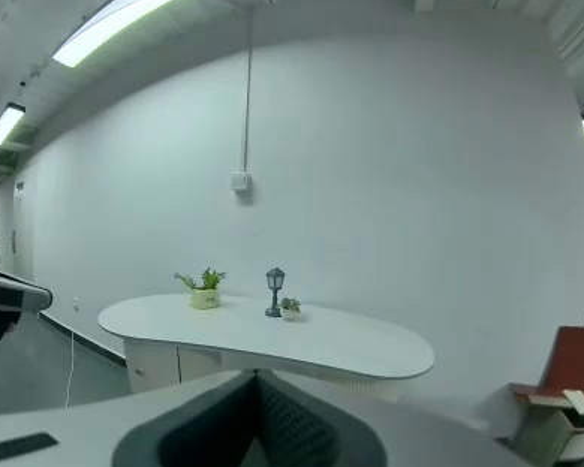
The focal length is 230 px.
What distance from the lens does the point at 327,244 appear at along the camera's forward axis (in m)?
1.05

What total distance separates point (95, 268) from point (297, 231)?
1.70m

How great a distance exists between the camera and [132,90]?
55.00 inches

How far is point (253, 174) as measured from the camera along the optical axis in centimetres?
114.5

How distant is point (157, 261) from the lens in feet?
4.14

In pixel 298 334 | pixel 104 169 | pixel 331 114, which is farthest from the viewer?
pixel 104 169

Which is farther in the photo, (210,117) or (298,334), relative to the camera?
(210,117)

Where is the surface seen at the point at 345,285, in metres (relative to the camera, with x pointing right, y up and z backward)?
(0.250, -0.235, -1.028)

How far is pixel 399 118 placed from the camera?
100.5 centimetres

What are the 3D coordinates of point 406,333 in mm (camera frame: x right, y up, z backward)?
(431, -352, -754)

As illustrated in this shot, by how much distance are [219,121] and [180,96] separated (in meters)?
0.42

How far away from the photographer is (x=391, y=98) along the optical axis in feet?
3.33

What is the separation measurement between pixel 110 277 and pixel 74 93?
7.322 ft

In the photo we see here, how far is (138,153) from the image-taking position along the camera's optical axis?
133.8 centimetres

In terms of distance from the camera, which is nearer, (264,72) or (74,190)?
(264,72)

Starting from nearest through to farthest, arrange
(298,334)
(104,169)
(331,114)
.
(298,334) < (331,114) < (104,169)

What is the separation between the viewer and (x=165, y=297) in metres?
1.01

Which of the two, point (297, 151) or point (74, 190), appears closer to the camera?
point (297, 151)

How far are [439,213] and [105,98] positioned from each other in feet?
8.58

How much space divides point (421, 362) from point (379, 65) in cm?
131.2

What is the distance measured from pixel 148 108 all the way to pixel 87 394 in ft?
6.83

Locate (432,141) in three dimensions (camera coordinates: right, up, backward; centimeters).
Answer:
(65.5, 43.3, -97.0)

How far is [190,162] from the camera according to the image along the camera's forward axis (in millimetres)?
1234
